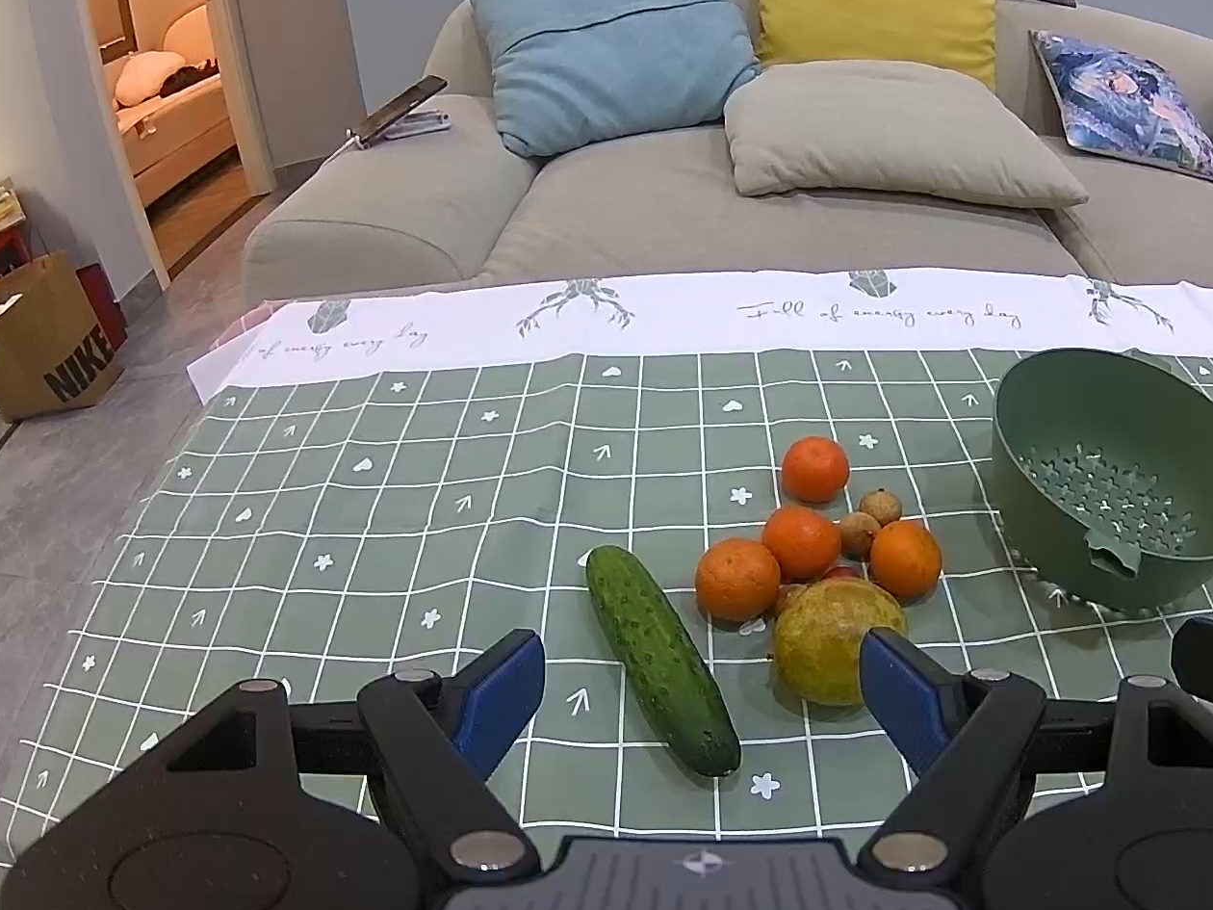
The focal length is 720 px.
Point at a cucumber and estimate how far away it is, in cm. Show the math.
Location: (674, 686)
Edges: (627, 679), (694, 644)
Apparent size = sqrt((694 - 627)^2 + (679 - 644)^2) = 76 px
Real size: about 3.7 cm
Distance from the camera = focal length * real size / apparent size = 720 * 3.7 / 76 = 35.1 cm
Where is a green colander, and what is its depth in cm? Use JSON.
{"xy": [1128, 490], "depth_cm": 45.4}
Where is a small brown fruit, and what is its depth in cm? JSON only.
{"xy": [861, 529], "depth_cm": 41.2}
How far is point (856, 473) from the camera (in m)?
0.476
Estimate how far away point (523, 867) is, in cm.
5.9
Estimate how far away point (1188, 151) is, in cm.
92.8
